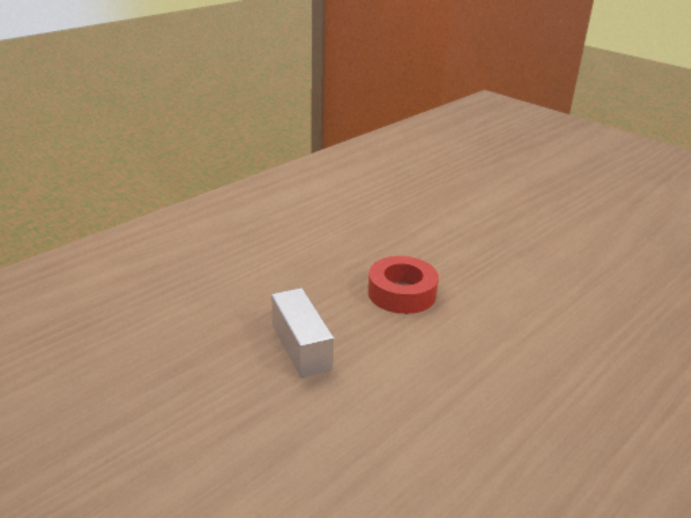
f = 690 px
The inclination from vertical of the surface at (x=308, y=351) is 1 degree.
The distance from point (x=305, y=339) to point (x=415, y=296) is 4 inches.
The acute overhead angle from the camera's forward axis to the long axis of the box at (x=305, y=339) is 24 degrees.
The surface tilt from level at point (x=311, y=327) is 0 degrees.
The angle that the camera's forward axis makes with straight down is 58 degrees.
